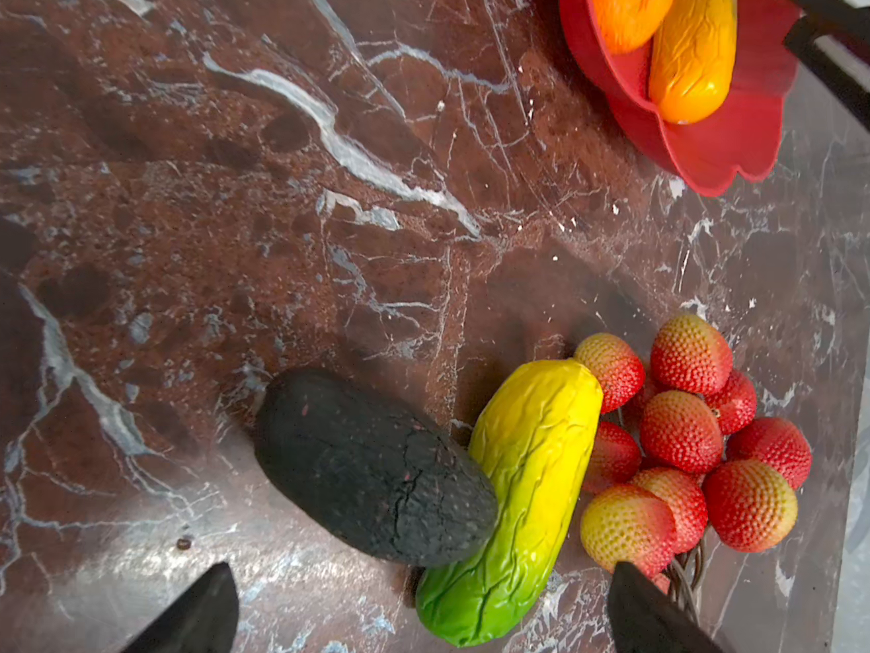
From the camera's view, would pushing the avocado on its right side make it slide toward the mango?
Answer: no
Which side of the mango needs a block so the avocado can't slide sideways into it, left or right, from the camera's view?
Answer: left
